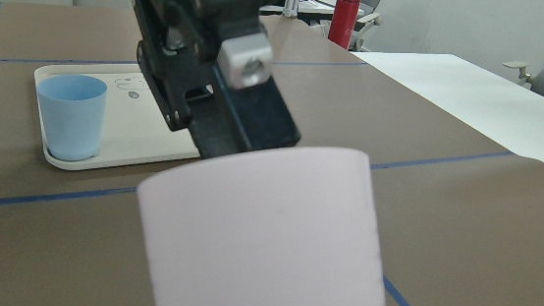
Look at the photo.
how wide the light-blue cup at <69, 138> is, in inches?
Maybe 2.6 in.
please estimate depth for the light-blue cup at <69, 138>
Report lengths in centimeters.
50.8 cm or so.
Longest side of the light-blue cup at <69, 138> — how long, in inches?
That's around 4.0 in.
